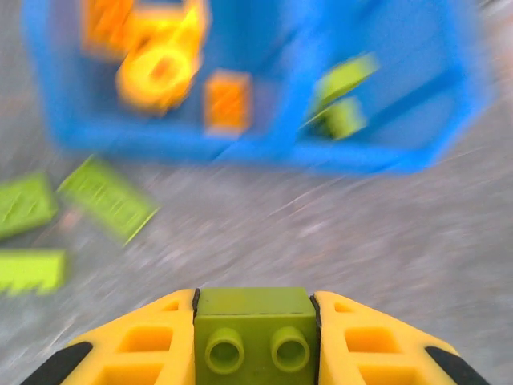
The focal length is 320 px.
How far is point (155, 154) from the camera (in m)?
0.23
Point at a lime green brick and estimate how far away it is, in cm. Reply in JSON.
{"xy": [27, 202], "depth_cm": 22.1}
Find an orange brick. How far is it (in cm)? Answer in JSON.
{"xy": [228, 88], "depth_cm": 27.6}
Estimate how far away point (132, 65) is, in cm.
24.0
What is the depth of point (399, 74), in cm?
31.4
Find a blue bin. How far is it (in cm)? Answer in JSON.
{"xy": [430, 87], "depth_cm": 27.9}
